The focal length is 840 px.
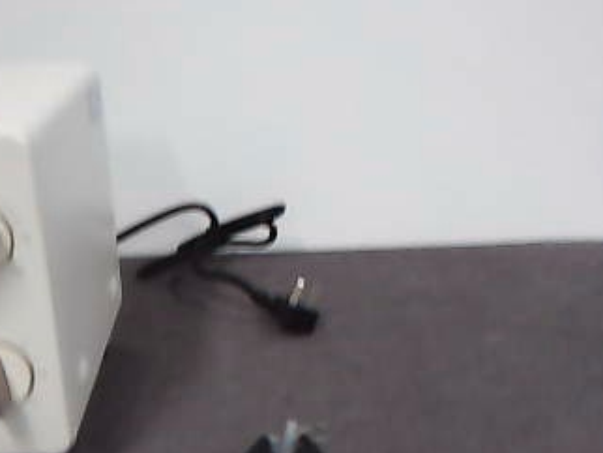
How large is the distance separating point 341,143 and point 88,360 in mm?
359

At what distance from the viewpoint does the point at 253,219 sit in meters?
0.766

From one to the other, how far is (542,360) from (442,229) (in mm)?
237

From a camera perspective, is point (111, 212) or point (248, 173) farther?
point (248, 173)

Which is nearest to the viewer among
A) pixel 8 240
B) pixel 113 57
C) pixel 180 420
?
pixel 8 240

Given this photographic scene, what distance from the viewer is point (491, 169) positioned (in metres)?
0.801

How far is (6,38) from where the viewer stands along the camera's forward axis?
714 mm

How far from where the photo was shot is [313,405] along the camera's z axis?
0.545 metres

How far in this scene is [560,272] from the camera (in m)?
0.763

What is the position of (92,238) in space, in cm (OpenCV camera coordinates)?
(-13.2, 0.8, 53.3)

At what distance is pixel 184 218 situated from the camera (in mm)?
781

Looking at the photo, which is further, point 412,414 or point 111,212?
point 111,212

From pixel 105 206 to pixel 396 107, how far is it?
11.86 inches

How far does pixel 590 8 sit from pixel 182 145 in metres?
0.373

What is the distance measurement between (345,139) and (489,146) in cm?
13.5

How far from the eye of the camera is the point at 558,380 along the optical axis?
575mm

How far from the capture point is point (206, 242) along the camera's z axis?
76.3 cm

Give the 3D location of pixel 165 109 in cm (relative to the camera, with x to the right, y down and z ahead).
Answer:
(-11.9, -10.2, 74.9)

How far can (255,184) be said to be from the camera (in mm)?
783

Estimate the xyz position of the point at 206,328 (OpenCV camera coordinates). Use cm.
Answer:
(-7.4, 8.0, 65.2)

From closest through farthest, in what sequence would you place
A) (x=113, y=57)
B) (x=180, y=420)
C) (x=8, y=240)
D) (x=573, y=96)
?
1. (x=8, y=240)
2. (x=180, y=420)
3. (x=113, y=57)
4. (x=573, y=96)

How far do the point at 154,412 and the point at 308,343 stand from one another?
0.140 meters

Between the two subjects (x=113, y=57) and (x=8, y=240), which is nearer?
(x=8, y=240)
